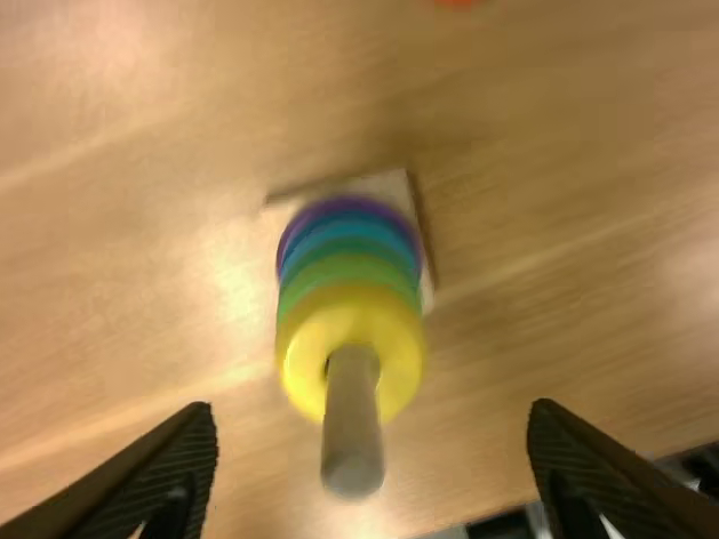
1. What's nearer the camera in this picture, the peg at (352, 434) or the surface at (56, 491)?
The surface at (56, 491)
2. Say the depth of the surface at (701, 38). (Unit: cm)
24.1 centimeters
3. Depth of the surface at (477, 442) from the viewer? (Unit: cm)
32.0 centimeters
